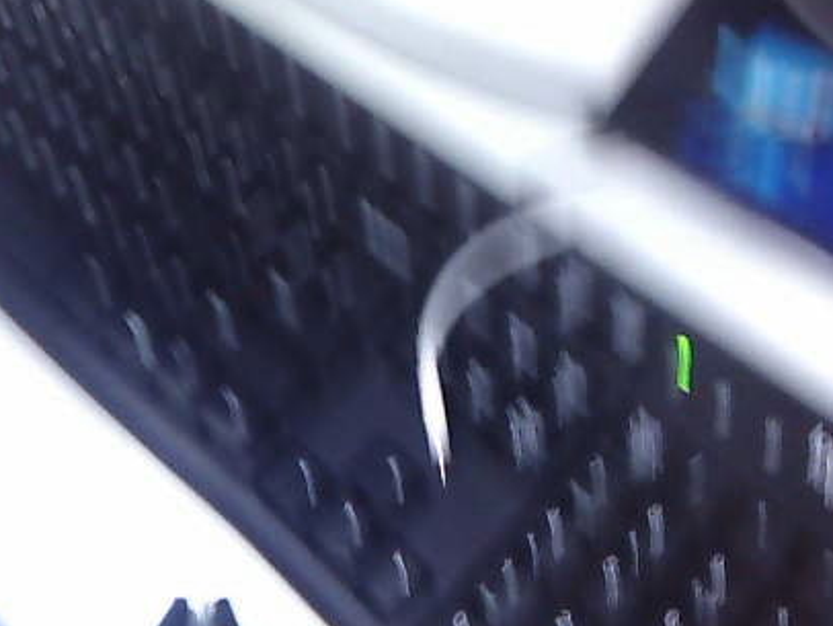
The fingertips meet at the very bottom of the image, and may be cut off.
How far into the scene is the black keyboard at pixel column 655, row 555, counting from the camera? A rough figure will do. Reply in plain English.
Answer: 262 millimeters.
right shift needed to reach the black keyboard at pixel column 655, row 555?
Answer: Yes
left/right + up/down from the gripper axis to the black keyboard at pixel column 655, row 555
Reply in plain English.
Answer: Move 110 millimeters right and 128 millimeters down.
